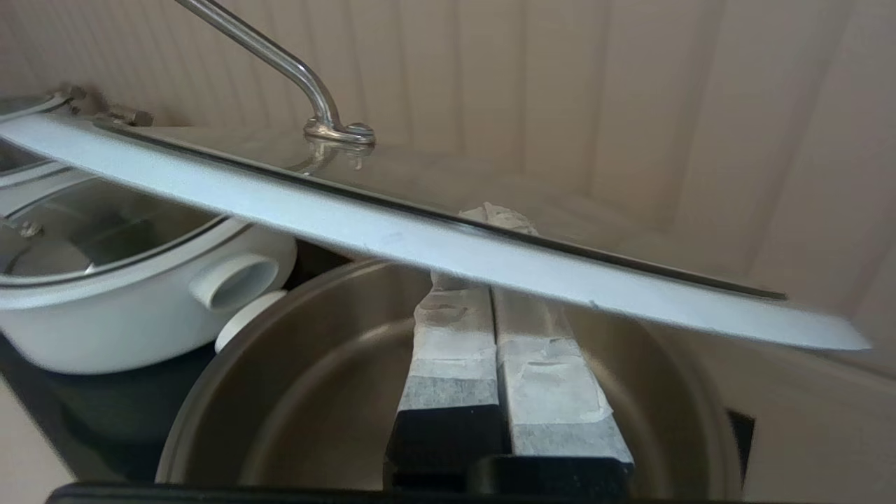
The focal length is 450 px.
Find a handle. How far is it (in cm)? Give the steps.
Position in the image: (232, 282)
Opposite edges: (197, 299), (276, 262)
Apparent size = sqrt((276 - 197)**2 + (299 - 262)**2) = 87 px
Real size ~ 8.9 cm
Depth = focal length * real size / apparent size = 450 * 8.9 / 87 = 46.0 cm
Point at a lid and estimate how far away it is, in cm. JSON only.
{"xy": [98, 226], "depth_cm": 58.1}
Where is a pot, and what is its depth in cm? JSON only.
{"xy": [325, 347], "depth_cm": 35.1}
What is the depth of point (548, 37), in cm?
38.7
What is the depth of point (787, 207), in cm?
35.1
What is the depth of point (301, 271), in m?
0.564
